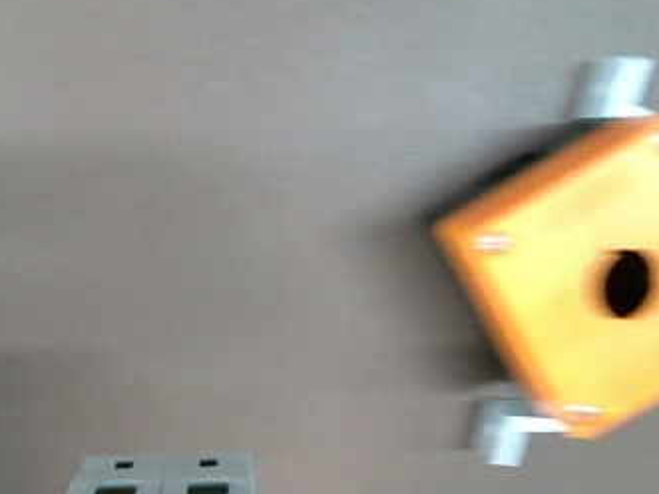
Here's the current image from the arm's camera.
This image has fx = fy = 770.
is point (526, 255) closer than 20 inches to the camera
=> yes
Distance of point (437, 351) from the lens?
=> 12.2 inches
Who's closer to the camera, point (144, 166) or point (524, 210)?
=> point (524, 210)
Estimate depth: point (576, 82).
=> 11.9 inches
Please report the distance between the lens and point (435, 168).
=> 11.8 inches
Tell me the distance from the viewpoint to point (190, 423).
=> 11.8 inches
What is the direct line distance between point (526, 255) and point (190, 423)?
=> 5.7 inches
